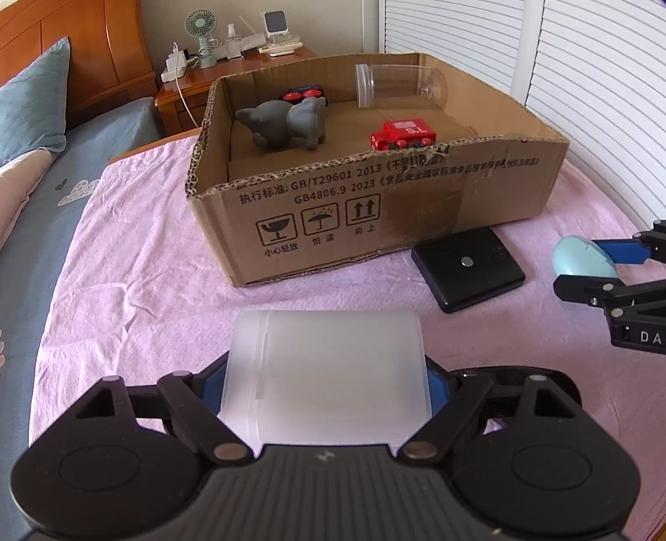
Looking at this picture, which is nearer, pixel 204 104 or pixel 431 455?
pixel 431 455

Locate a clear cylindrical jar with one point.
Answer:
[401,85]

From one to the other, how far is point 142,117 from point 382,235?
78.6 cm

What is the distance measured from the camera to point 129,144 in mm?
564

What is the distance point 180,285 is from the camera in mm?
203

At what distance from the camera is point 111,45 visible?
0.613 metres

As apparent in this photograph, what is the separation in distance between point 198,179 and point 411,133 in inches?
6.31

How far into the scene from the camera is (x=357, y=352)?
0.124m

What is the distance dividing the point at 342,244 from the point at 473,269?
0.084 meters

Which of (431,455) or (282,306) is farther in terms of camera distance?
(282,306)

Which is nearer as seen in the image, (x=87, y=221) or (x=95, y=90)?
(x=87, y=221)

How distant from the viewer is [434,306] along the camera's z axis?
0.602 feet

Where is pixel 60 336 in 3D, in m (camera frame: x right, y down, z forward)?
(-0.208, 0.049, 0.176)

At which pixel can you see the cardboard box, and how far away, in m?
(373, 215), 0.178 m

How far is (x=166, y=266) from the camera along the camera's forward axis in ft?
0.695

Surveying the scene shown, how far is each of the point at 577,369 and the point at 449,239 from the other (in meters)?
0.122

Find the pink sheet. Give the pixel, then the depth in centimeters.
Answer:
(135,301), 19.4 centimeters

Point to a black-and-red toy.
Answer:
(301,94)

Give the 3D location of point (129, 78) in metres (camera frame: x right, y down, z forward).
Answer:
(-0.625, -0.602, 0.717)

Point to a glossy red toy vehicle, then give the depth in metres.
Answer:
(403, 135), 0.224 metres

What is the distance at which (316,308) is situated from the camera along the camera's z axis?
186 millimetres

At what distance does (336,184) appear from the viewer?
0.508 ft
